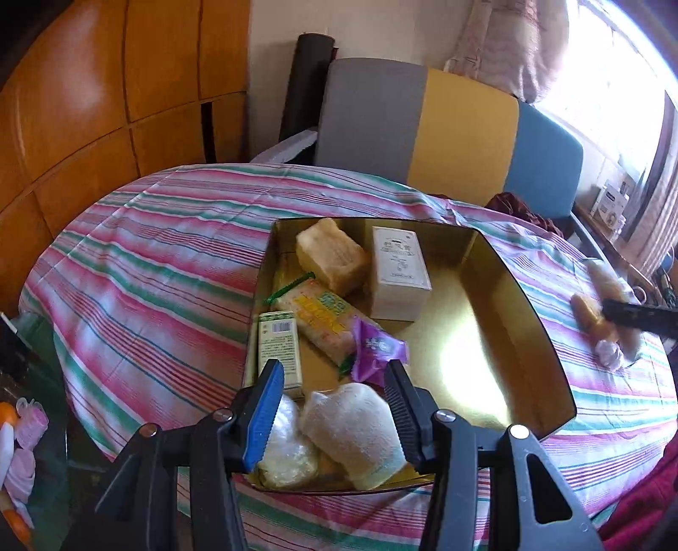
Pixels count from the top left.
Distance of the yellow sponge block at <331, 254> from camera < 10 centimetres? (yes/no)
Answer: No.
Quick one: depth of the green-white carton at <280, 343>? Use cm.
Answer: Approximately 19.8 centimetres.
Estimate the distance between the camera and the purple sachet at <377, 348>. Use cm.
Answer: Approximately 18.8 centimetres.
please estimate depth for the white rolled cloth at <356, 428>
Use cm.
Answer: Approximately 14.3 centimetres.
Which is closer to where the photo was taken from, the cracker packet at <322, 318> or the surface at <547, 291>?
Answer: The cracker packet at <322, 318>.
Camera-to-gold tin box at <526, 305> range? Use cm.
Answer: Approximately 22.5 centimetres.
